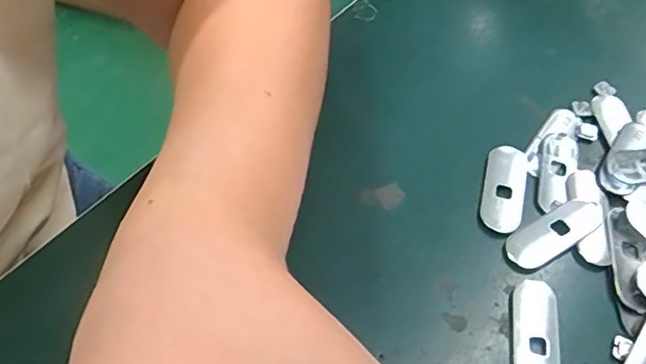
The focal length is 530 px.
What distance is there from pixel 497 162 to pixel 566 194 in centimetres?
3.6

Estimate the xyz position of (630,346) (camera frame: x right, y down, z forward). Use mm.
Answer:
(126, 68, 219)

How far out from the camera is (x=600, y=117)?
0.931 feet

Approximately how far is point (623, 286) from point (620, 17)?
19.3 centimetres

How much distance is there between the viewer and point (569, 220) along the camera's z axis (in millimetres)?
249

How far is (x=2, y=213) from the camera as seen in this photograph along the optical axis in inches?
9.26

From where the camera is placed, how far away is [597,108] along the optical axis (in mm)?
285

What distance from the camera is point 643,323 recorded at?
0.744ft

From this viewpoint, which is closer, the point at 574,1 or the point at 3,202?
the point at 3,202

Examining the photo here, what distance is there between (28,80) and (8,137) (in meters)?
0.032

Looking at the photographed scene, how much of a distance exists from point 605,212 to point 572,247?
0.088 feet

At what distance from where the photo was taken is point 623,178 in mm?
262

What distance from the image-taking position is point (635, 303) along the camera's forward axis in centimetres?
23.1

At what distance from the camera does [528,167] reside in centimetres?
27.1

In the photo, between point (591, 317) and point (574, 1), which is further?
point (574, 1)

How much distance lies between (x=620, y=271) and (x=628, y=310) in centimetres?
1.7

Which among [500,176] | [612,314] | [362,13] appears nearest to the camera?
[612,314]

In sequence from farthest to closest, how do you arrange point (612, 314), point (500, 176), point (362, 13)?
point (362, 13) > point (500, 176) > point (612, 314)

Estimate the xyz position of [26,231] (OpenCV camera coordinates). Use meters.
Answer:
(-0.160, 0.027, 0.287)

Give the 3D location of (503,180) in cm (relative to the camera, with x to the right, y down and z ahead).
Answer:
(8.9, -0.1, 26.3)

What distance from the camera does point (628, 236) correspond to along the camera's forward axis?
246 mm

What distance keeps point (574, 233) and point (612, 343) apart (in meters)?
0.050

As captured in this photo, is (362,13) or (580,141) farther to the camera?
(362,13)
